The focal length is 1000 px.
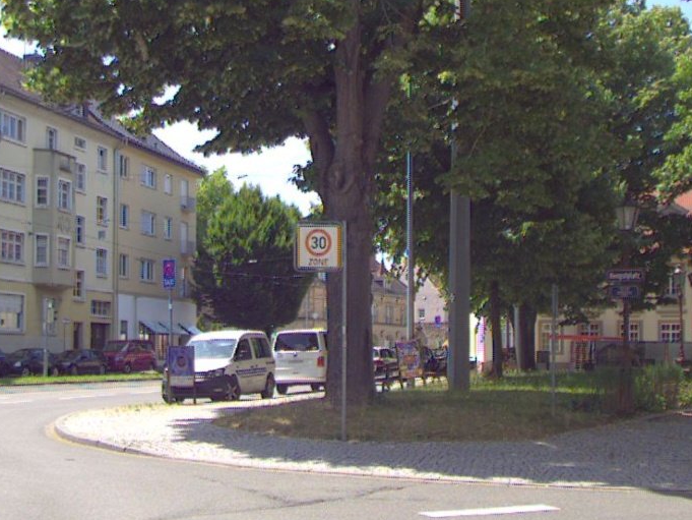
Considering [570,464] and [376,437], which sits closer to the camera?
[570,464]

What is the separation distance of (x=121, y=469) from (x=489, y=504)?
4087mm

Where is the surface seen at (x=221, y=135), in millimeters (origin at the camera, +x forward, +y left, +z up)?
(19425, 2451, 2303)

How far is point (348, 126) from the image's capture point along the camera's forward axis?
53.8 ft

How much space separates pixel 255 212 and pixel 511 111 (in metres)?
51.0

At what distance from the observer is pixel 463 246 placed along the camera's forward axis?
26.6 meters

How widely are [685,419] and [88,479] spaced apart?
10.4 meters

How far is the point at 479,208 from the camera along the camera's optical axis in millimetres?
26591

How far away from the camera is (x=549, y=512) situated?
29.0ft

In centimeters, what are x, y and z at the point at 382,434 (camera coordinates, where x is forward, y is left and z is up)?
(1363, -46, -227)

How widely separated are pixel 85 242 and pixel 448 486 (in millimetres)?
52846

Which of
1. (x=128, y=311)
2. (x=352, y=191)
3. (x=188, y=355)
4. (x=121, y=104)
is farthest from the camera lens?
(x=128, y=311)

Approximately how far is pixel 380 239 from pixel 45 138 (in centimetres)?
3021

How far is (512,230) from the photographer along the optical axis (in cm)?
2507

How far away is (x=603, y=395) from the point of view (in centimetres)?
1880

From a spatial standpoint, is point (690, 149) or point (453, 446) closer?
point (453, 446)

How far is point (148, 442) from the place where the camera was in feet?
43.4

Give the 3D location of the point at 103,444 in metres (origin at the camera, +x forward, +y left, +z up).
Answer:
(13.01, 3.26, -2.36)

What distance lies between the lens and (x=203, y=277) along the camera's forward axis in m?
65.3

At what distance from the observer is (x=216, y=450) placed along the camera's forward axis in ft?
41.2

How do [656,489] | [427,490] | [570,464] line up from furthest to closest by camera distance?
[570,464] → [656,489] → [427,490]

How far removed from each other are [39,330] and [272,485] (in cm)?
4775

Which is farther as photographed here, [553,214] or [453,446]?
[553,214]
